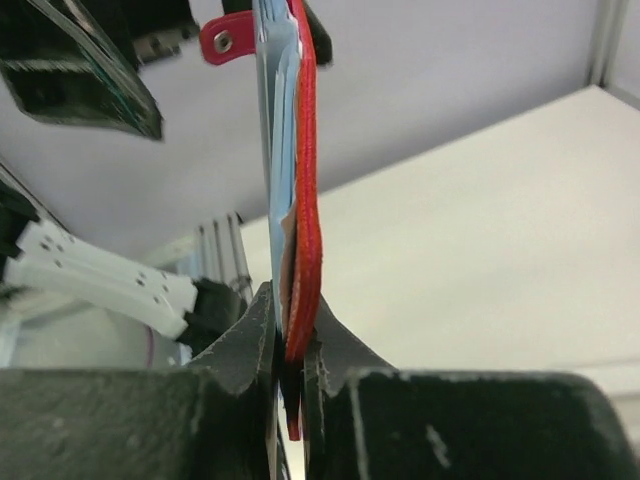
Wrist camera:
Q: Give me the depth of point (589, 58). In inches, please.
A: 31.6 in
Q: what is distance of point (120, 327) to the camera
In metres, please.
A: 0.722 m
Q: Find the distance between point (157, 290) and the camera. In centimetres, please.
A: 49.0 cm
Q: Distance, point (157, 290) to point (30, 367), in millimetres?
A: 477 mm
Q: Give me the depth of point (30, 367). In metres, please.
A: 0.764 m
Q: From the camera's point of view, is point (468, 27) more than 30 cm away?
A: Yes
